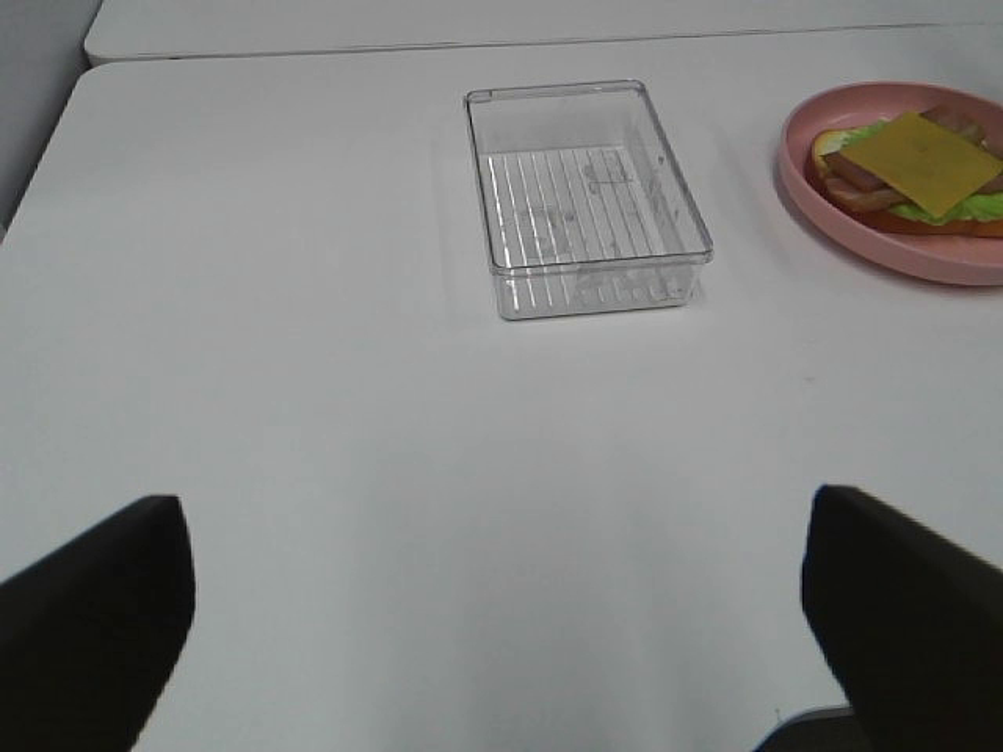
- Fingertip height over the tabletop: 246 mm
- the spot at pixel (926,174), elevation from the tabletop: 40 mm
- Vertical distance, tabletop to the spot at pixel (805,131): 16 mm
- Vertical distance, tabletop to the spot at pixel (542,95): 45 mm
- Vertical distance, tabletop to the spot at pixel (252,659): 0 mm
